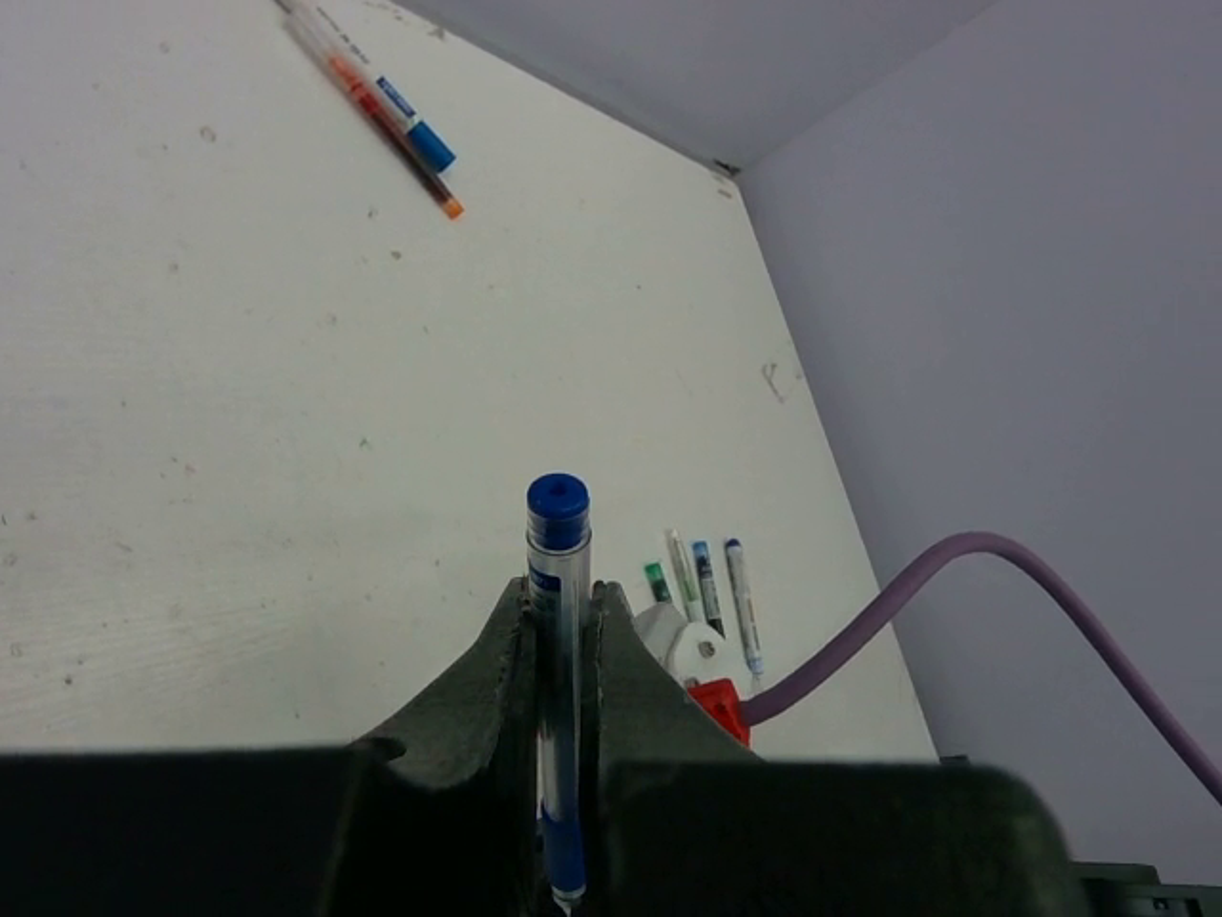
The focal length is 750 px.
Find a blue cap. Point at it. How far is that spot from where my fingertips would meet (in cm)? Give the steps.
Where the fingertips would meet: at (581, 587), depth: about 14.8 cm
Blue cap: at (558, 497), depth: about 10.3 cm
Forward = object depth - fingertip depth = 10.3 - 14.8 = -4.5 cm
Right of the fingertips: about -0.1 cm
Down from the fingertips: about -2.0 cm
Straight-line distance = sqrt(forward^2 + right^2 + down^2) = sqrt((-4.5)^2 + (-0.1)^2 + (-2.0)^2) = 4.9 cm
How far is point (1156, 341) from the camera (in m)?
0.68
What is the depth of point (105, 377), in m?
0.29
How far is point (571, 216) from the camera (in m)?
0.59
